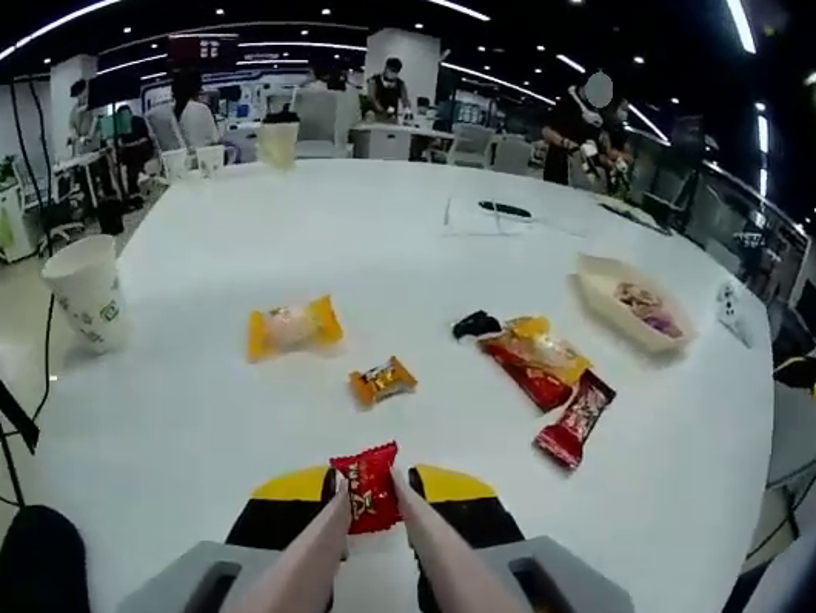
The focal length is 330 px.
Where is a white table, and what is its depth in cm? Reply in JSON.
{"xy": [205, 430], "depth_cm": 17.5}
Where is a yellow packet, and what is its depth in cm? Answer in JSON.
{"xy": [293, 327], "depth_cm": 23.8}
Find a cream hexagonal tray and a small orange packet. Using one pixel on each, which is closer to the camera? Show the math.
Cream hexagonal tray: at (605, 281), depth ≈ 40.3 cm
Small orange packet: at (384, 379), depth ≈ 21.5 cm
Depths: 21.5 < 40.3
Closer to the camera: small orange packet
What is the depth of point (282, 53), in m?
3.920
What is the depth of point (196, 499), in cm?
13.8
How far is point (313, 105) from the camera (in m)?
1.415
